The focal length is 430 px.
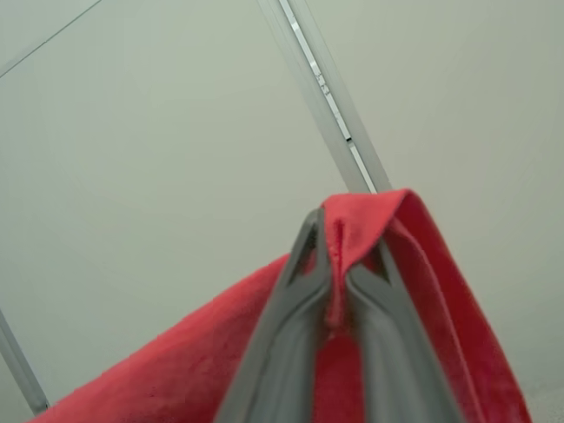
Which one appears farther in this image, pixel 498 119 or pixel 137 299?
pixel 137 299

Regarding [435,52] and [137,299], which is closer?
[435,52]

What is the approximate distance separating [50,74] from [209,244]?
0.499 meters

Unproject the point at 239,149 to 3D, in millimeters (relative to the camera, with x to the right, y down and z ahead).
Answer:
(-81, -120, 838)

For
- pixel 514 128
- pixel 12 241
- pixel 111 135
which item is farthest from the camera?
pixel 12 241

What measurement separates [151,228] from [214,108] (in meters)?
0.298

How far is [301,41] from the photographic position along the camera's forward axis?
75.8 centimetres

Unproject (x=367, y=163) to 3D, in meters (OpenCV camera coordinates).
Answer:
(0.162, -0.091, 0.798)

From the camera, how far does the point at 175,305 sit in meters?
0.975

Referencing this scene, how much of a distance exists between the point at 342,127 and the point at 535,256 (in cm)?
41.8

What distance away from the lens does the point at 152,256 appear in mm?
964

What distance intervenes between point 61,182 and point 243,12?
56.1 centimetres

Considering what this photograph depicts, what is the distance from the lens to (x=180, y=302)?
0.968 m

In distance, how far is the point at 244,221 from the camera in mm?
875

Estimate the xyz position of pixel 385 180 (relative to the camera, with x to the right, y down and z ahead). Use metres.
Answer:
(0.195, -0.059, 0.791)

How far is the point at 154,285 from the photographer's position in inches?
38.63

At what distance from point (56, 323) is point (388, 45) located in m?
0.995

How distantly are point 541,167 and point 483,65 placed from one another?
0.204 m

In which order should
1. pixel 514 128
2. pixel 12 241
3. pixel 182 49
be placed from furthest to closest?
1. pixel 12 241
2. pixel 182 49
3. pixel 514 128

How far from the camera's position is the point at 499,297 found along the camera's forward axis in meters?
0.765

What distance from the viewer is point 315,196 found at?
32.07 inches

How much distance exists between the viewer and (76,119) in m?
0.942

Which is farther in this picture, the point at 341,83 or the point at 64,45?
the point at 64,45
